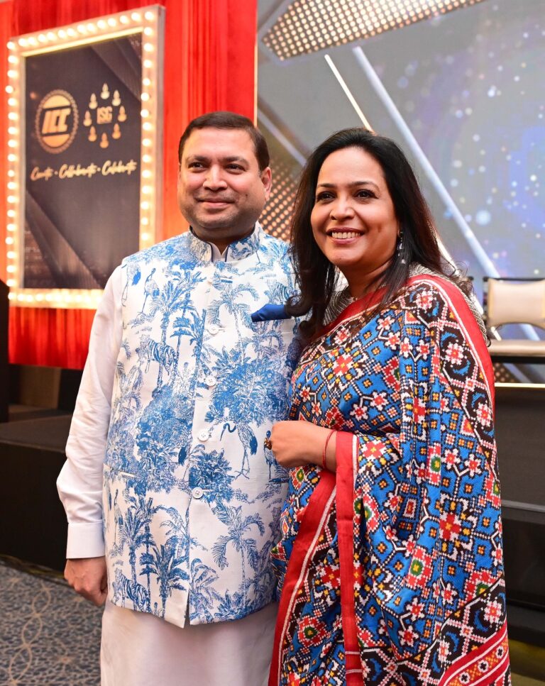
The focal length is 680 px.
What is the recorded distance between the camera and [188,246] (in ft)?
4.77

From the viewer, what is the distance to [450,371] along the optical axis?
985 mm

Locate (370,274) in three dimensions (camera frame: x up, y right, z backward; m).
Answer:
(0.12, 0.17, -1.15)

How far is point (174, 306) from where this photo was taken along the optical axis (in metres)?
1.37

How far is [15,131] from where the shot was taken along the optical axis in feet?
15.6

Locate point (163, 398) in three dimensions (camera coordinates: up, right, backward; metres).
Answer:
(-0.11, -0.21, -1.31)

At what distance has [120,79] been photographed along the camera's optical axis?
4.32 meters

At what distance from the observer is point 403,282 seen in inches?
42.6

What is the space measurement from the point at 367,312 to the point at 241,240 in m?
0.41

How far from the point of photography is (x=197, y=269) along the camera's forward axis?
140 centimetres

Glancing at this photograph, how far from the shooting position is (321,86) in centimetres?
442

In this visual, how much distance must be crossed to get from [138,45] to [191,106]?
1.79 ft

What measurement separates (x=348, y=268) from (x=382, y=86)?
3.54 m

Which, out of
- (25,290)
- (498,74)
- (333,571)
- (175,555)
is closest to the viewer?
(333,571)

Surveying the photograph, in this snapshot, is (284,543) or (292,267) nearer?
(284,543)

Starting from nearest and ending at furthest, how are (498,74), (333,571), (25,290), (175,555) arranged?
(333,571) → (175,555) → (498,74) → (25,290)

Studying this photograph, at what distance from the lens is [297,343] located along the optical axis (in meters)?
1.35

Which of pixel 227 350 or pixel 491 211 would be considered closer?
pixel 227 350

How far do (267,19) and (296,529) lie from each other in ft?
13.0

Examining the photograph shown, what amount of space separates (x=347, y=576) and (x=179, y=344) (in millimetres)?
560

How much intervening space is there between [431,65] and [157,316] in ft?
11.5

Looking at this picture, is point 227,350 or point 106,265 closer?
point 227,350

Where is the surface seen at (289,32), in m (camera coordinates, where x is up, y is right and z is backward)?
(1.99, 0.11, -4.33)
